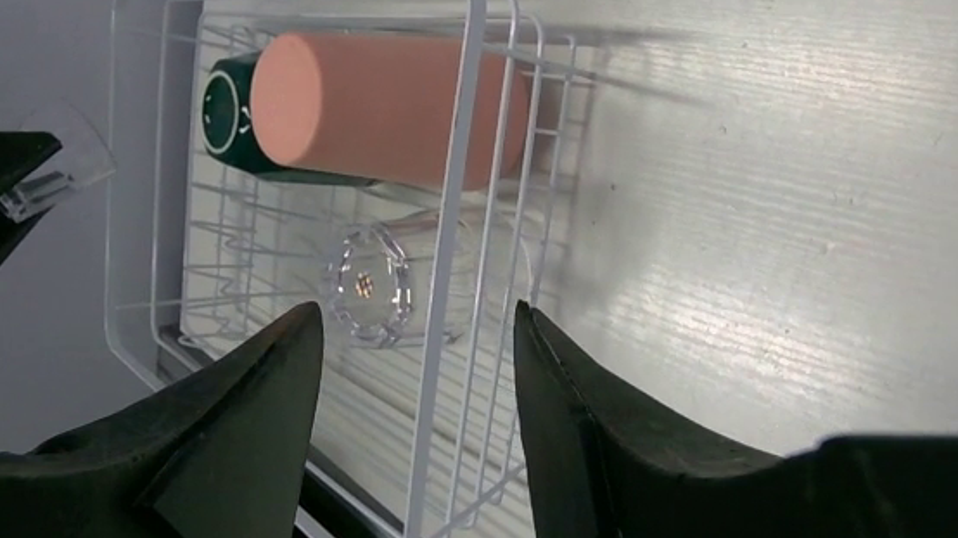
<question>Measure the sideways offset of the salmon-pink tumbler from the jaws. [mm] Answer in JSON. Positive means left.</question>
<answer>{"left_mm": 32}</answer>
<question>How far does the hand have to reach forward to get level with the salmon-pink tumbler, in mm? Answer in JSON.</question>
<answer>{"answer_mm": 156}</answer>
